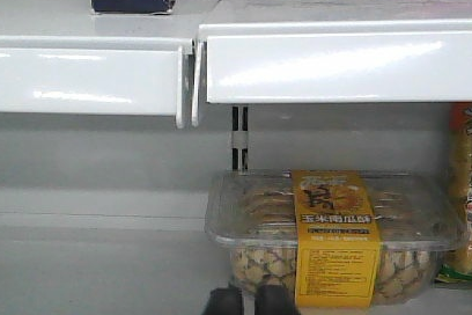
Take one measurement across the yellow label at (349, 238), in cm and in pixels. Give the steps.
Physical size ≈ 7.5 cm
Endpoints: (297, 240), (379, 238)
Size in the image = sqrt((379 - 297)^2 + (240 - 238)^2) = 82 px
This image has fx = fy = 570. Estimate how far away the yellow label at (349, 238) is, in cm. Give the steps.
Depth = focal length * physical size / size in the image = 570 * 7.5 / 82 = 52.1 cm
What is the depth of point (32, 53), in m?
0.268
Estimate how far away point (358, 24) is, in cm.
24.9
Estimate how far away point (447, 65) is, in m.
0.247
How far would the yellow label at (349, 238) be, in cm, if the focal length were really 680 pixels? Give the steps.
Depth = focal length * physical size / size in the image = 680 * 7.5 / 82 = 62.2 cm
